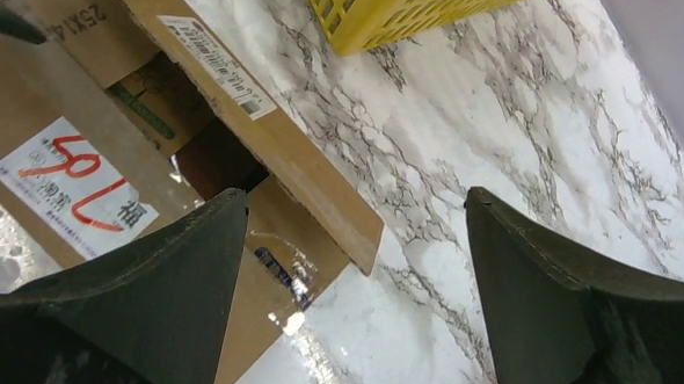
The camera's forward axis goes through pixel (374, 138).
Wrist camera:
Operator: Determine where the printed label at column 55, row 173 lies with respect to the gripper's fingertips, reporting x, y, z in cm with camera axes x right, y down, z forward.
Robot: [-16.3, -0.1, 8.9]
